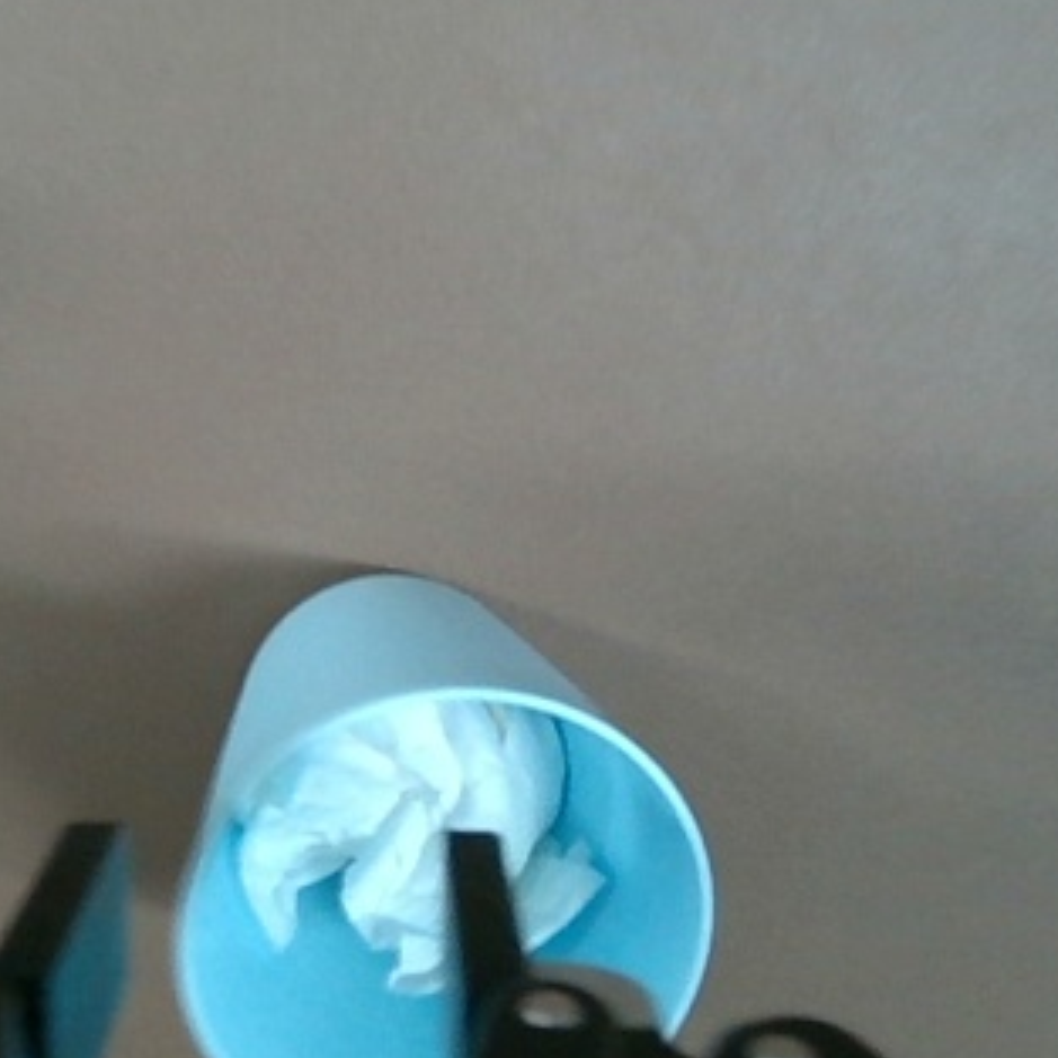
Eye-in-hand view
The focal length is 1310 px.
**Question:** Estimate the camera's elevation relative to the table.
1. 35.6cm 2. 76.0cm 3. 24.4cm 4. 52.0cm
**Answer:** 3

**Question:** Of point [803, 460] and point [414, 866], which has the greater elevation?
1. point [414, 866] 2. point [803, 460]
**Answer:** 1

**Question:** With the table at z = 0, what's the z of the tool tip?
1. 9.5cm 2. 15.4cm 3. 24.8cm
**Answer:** 1

